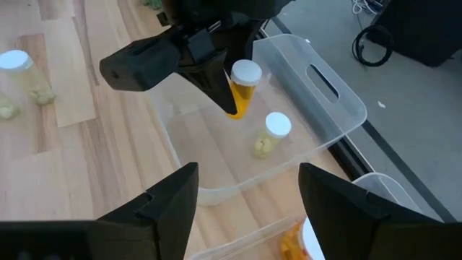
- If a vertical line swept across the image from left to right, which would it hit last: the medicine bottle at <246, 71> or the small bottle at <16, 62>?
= the medicine bottle
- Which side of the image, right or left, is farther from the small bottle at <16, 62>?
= right
